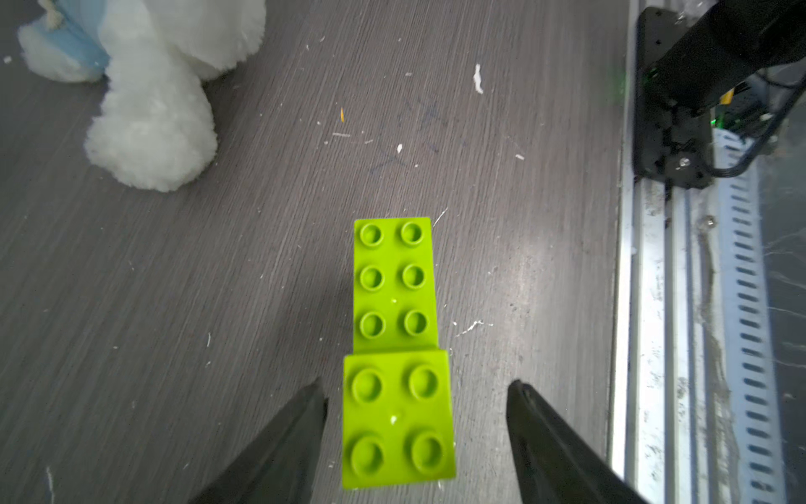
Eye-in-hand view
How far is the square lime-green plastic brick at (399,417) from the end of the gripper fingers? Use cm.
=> around 1.6 centimeters
